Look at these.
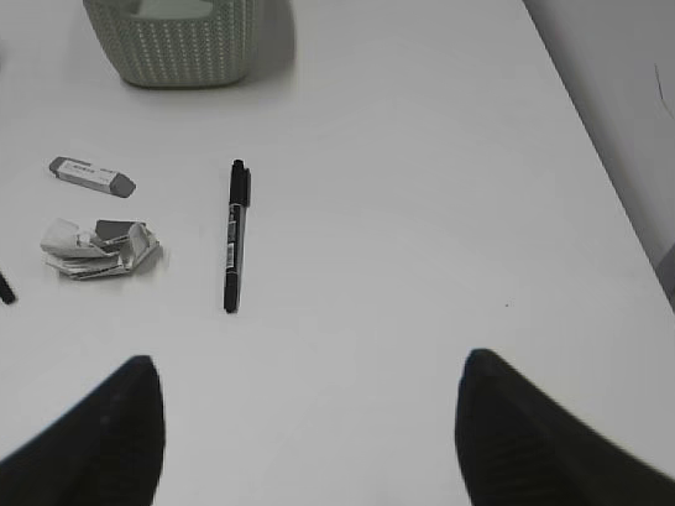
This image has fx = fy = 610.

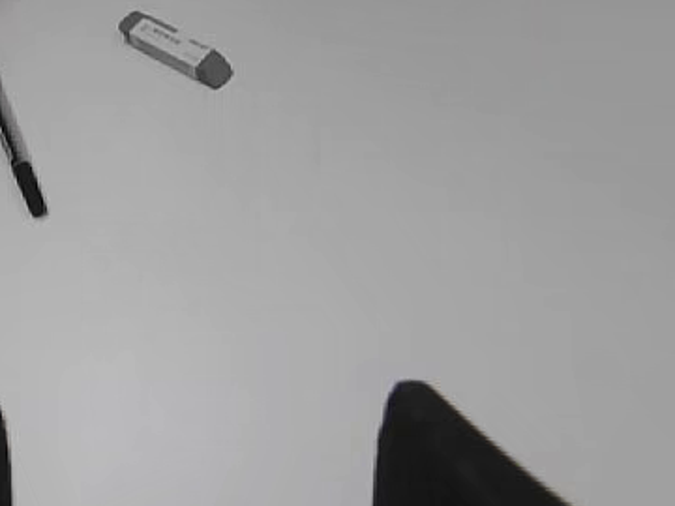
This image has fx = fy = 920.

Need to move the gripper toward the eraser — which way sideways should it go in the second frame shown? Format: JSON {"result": "left"}
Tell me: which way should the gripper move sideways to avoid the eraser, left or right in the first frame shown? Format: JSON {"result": "right"}
